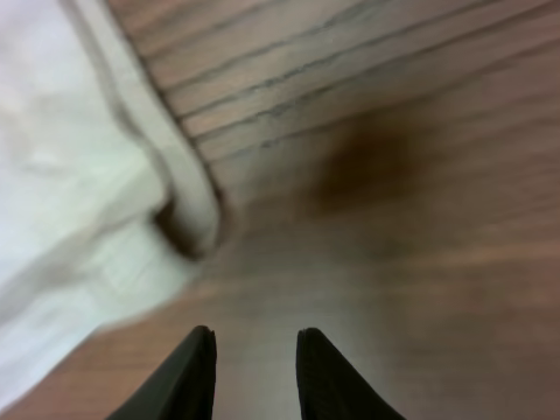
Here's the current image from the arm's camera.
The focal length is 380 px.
Between the point at (212, 195) and the point at (99, 357), which is further from where the shot was taken?
1. the point at (99, 357)
2. the point at (212, 195)
1.
please estimate depth for the point at (149, 279)
1. 1.6 inches
2. 3.0 inches
3. 5.8 inches
3.
Could you tell me how far apart the point at (321, 347) and the point at (212, 195) really are?
1. 4.9 inches
2. 2.9 inches
3. 8.2 inches
4. 14.0 inches
2.
Would you say the point at (501, 223) sits under 3.4 inches away from the camera?
1. Yes
2. No
2.
Quick one: depth of the point at (281, 147)?
1. 8.7 inches
2. 15.0 inches
3. 2.9 inches
4. 5.1 inches
4.
Which lies at the greater depth: the point at (63, 39) or the point at (321, 347)?
1. the point at (63, 39)
2. the point at (321, 347)
1.
